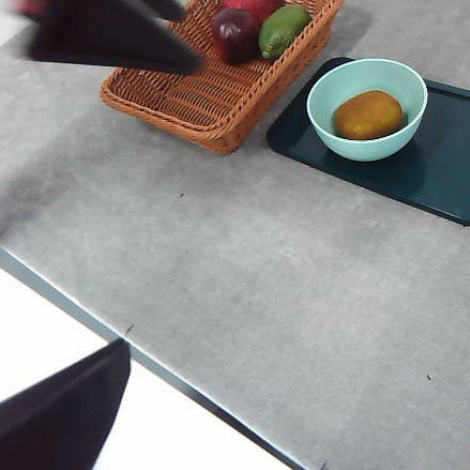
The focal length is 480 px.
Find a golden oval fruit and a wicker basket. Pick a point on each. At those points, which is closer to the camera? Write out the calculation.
Golden oval fruit: pixel (368, 114), depth ≈ 48.7 cm
Wicker basket: pixel (196, 89), depth ≈ 61.5 cm
Depths: 48.7 < 61.5
Closer to the camera: golden oval fruit
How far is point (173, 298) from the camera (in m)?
0.462
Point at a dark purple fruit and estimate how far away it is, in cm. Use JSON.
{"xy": [235, 32], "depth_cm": 58.5}
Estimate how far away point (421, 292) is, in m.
0.426
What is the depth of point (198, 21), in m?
0.633
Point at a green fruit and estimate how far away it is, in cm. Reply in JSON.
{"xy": [283, 30], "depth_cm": 57.7}
